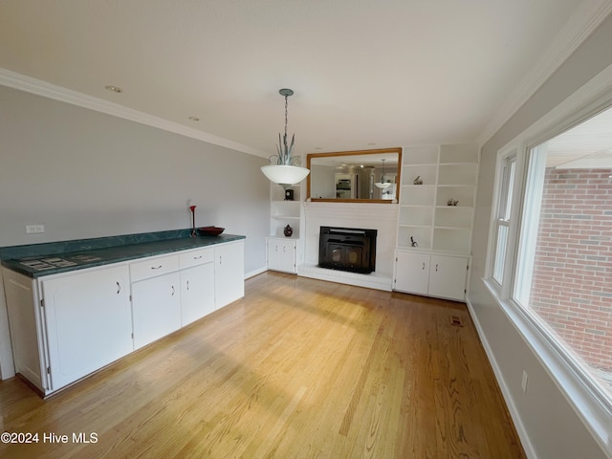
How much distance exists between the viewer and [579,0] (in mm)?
1132

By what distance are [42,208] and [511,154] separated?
14.2ft

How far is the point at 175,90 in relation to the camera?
219 centimetres

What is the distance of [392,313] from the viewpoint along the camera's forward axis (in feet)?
11.2

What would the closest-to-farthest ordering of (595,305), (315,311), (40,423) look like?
(595,305), (40,423), (315,311)

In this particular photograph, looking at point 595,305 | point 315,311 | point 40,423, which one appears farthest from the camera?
point 315,311

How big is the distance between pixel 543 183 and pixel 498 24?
1147mm

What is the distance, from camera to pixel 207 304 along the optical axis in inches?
124

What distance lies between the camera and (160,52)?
163 cm

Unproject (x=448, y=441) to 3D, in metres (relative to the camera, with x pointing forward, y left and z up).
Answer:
(1.58, -0.90, -1.33)

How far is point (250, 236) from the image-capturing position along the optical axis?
472 centimetres

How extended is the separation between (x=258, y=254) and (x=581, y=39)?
184 inches

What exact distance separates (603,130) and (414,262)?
303 centimetres

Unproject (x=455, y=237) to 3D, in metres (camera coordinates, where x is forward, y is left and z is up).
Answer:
(4.06, -2.42, -0.13)

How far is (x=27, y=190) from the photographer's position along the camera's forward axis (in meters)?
2.09

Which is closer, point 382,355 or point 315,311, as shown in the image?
point 382,355

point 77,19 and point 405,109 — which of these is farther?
point 405,109

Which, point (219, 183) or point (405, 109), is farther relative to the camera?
point (219, 183)

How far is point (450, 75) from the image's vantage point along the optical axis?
72.4 inches

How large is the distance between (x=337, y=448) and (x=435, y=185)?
11.9ft

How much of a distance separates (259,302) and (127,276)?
5.82 feet

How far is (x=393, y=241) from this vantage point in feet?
14.6

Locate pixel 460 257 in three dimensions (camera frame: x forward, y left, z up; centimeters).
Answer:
(372, -229, -42)
